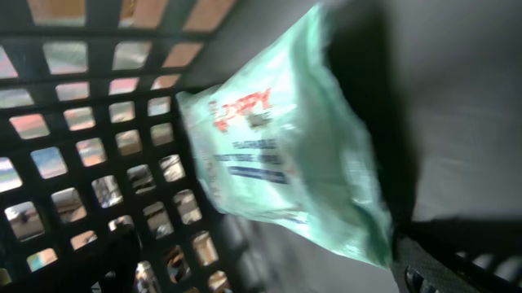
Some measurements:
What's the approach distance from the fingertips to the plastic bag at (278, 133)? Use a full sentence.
In the pointing direction, the distance still to close between the jaws and the plastic bag at (278, 133) is 1.1 cm.
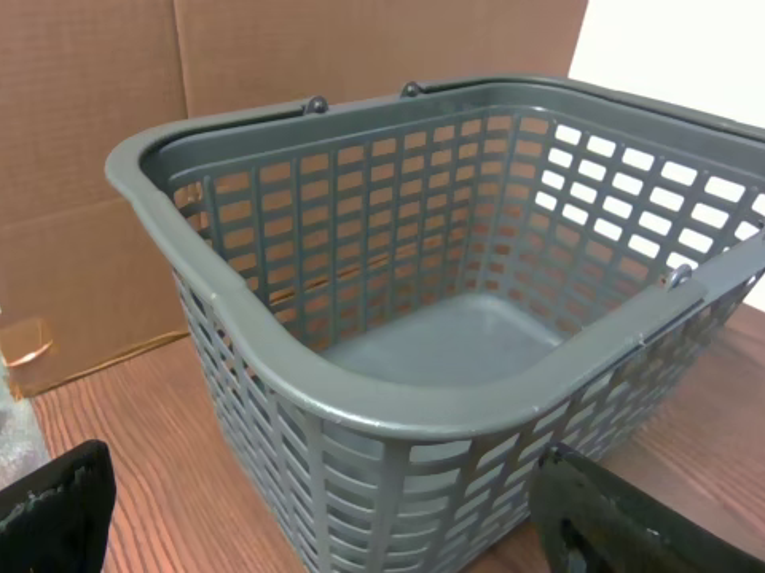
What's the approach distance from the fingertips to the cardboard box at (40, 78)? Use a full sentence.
In the pointing direction, the distance still to close between the jaws and the cardboard box at (40, 78) is 34.3 cm.
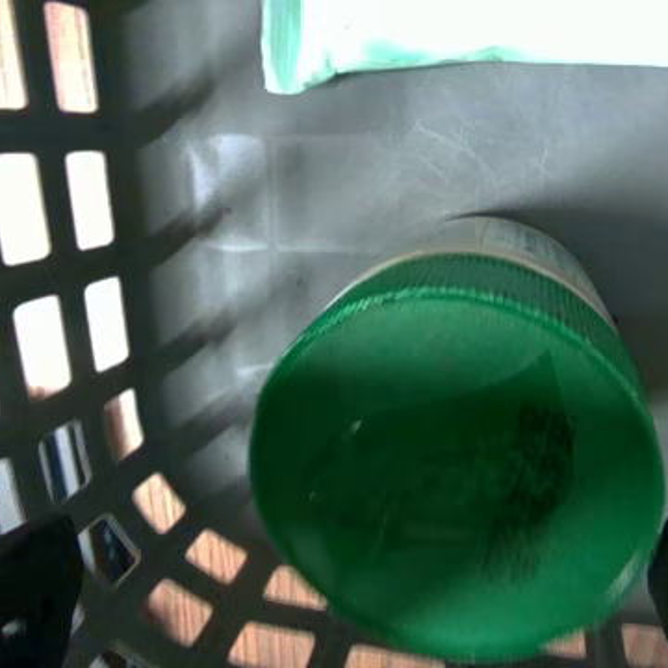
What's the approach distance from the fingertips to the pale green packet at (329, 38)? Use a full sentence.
In the pointing direction, the distance still to close between the jaws and the pale green packet at (329, 38) is 8.7 cm.
